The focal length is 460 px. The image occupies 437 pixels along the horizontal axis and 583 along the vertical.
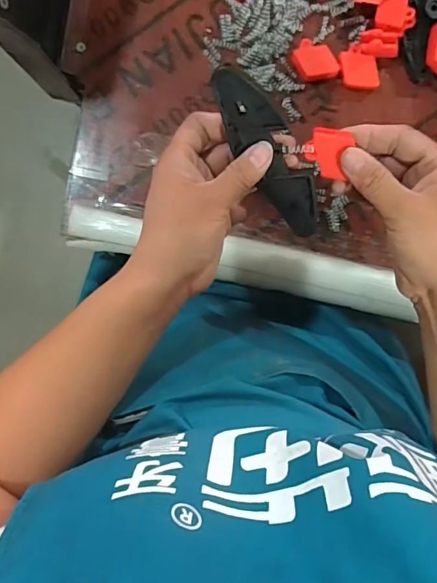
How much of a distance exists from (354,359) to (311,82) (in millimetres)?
273

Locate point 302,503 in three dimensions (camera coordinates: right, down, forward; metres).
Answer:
(0.036, 0.092, 0.191)

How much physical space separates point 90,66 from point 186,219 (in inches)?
10.15

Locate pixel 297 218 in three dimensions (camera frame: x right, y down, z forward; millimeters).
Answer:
(59, -54, 347)

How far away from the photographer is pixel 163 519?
178mm

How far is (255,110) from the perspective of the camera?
0.997 ft

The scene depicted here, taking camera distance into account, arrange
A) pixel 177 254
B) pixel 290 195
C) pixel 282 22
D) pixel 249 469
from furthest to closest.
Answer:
pixel 282 22, pixel 290 195, pixel 177 254, pixel 249 469

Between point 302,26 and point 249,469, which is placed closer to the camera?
point 249,469

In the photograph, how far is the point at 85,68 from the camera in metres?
0.462

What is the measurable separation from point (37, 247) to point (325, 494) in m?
1.278

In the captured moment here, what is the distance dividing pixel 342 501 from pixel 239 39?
1.369 feet

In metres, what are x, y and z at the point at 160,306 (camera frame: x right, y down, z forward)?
(-0.039, 0.011, 0.313)

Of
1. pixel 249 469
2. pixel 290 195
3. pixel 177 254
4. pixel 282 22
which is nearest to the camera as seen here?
pixel 249 469

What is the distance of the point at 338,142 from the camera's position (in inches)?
12.46

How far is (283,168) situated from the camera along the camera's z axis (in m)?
0.328

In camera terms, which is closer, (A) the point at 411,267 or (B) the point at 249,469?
(B) the point at 249,469

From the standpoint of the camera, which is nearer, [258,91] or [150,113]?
[258,91]

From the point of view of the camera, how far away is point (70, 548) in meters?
0.162

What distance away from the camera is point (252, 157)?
1.036ft

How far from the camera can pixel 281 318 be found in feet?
1.587

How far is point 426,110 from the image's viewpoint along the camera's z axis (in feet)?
1.442

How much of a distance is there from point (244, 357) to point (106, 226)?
201 mm

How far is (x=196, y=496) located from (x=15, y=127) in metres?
1.277
